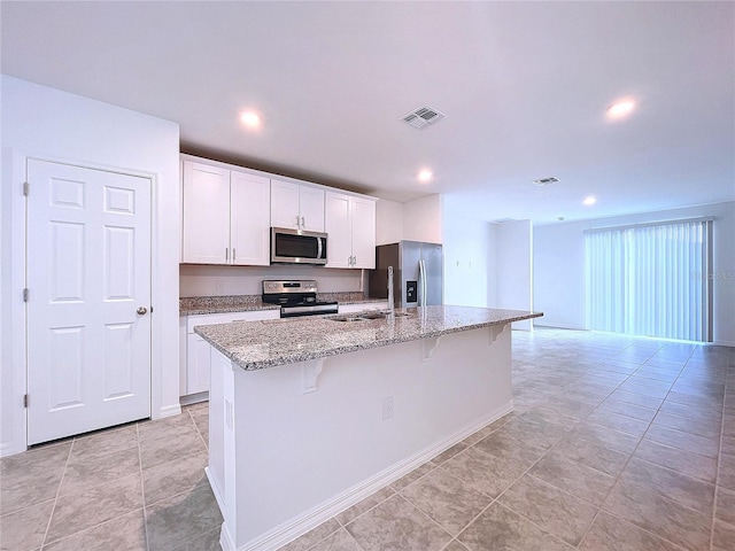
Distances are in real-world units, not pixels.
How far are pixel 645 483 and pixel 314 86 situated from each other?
10.4ft

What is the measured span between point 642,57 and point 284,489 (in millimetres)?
3009

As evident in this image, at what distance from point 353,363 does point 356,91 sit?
6.01 feet

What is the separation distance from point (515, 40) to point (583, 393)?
3.23m

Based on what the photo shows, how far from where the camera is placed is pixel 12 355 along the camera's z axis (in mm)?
2074

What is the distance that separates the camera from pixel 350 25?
1.63 meters

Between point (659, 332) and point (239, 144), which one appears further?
point (659, 332)

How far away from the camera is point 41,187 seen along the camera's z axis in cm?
217

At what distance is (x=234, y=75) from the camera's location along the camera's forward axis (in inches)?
80.2

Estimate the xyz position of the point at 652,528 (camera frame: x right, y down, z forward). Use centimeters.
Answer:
(133, 118, 147)

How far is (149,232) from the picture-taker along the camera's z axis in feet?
8.41

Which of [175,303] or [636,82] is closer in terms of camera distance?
[636,82]

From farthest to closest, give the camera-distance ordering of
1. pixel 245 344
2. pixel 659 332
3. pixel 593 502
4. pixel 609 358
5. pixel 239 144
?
1. pixel 659 332
2. pixel 609 358
3. pixel 239 144
4. pixel 593 502
5. pixel 245 344

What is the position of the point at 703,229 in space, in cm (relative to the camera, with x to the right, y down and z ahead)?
(591, -82, 554)

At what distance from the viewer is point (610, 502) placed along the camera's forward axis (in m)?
1.65

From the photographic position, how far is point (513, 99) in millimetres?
2289

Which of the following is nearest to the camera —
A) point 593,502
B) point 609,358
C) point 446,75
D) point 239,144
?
point 593,502

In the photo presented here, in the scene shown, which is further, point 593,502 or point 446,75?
point 446,75

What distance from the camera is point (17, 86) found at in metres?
2.11

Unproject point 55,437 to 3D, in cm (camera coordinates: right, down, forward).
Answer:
(-220, 115, 222)

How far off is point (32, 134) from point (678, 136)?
16.9 feet

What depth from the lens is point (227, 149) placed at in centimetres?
324

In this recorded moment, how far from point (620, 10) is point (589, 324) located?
695cm
